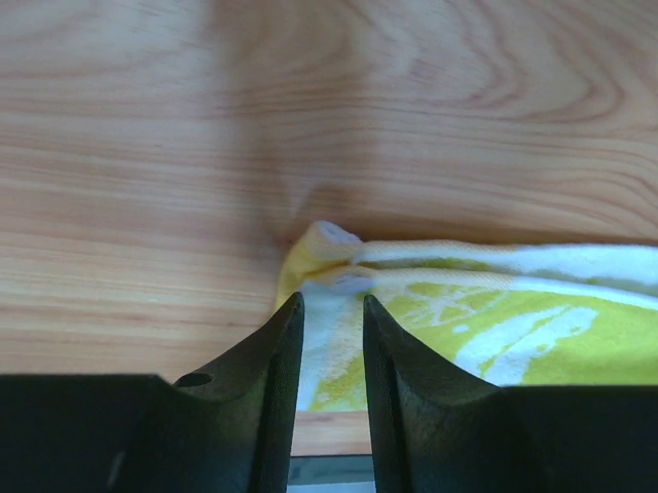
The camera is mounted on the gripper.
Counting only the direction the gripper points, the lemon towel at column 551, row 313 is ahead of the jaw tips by 1.2 centimeters.
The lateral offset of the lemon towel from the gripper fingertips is 9.6 centimeters to the right.
